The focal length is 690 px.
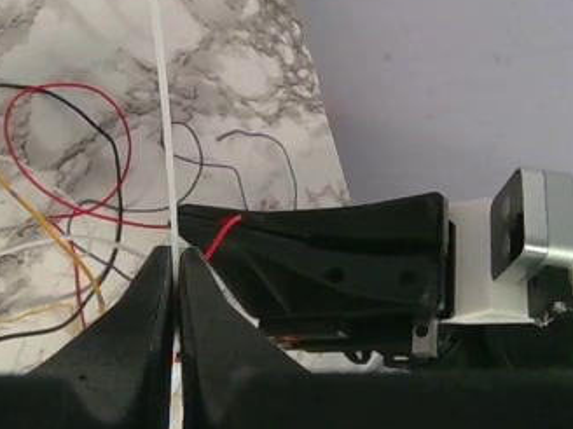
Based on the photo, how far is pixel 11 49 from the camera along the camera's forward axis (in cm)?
41.4

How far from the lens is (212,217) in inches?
13.05

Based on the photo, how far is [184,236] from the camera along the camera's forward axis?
1.099 feet

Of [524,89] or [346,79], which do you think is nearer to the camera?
[524,89]

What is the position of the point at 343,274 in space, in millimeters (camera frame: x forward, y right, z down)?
(330, 25, 28)

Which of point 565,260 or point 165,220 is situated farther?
point 165,220

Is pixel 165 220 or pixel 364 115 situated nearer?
pixel 165 220

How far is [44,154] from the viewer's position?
42.5 centimetres

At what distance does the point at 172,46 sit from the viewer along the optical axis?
559 mm

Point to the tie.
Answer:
[152, 13]

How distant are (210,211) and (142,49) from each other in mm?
245

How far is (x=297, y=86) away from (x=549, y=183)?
458mm

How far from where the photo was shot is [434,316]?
328 millimetres

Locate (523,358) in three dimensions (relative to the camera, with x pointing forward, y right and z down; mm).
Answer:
(371, 118, 72)

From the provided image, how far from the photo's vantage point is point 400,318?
0.339 meters

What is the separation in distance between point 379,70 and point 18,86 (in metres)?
0.512

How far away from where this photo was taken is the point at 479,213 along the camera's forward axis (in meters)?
0.346

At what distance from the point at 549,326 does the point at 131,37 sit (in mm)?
350
